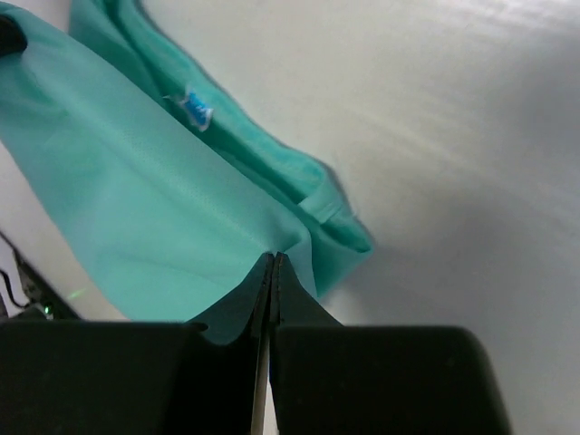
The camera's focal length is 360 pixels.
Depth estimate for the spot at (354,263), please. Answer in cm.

Around 17.2 centimeters.

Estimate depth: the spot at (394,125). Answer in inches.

Roughly 5.6 inches from the viewpoint.

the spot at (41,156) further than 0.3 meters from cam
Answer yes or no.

No.

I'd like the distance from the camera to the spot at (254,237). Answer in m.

That's 0.169 meters.

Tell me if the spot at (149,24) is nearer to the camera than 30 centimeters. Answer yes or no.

Yes.

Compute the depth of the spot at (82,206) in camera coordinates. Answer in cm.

Close to 24.4 centimeters.

